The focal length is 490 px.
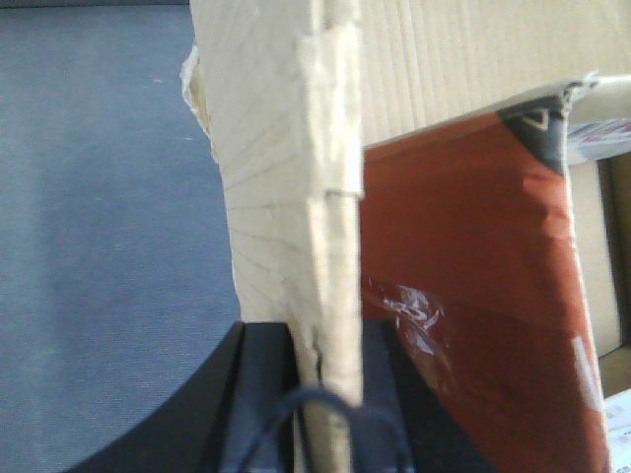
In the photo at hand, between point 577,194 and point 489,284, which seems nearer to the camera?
point 489,284

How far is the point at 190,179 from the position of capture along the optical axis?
0.598 metres

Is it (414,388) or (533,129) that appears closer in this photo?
(414,388)

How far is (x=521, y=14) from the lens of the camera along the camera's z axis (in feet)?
0.994

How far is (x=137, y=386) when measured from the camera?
479 millimetres

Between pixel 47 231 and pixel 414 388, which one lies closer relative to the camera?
pixel 414 388

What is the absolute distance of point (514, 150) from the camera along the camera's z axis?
0.119 metres

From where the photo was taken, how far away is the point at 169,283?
529mm

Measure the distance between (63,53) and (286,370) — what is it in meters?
0.676

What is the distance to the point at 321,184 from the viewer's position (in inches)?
3.08

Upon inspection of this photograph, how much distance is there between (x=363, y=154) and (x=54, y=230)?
1.471ft

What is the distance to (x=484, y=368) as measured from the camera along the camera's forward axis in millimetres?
157

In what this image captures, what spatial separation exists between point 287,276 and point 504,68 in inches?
10.20

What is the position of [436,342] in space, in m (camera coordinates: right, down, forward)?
(0.049, 0.048, 0.182)

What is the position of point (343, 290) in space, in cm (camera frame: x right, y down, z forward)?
(0.6, 1.2, 7.9)

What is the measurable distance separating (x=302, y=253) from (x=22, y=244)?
518 millimetres

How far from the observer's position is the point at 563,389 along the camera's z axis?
0.126 meters

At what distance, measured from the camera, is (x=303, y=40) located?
7.8 centimetres

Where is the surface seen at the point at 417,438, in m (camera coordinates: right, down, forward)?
(0.016, 0.031, 0.068)

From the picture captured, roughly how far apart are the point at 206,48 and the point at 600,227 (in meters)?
0.267

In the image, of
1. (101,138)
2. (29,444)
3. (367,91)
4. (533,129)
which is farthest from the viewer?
(101,138)

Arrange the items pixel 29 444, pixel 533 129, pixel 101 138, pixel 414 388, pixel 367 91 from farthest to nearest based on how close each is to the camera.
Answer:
pixel 101 138
pixel 29 444
pixel 367 91
pixel 533 129
pixel 414 388

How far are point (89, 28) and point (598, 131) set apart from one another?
0.664 m
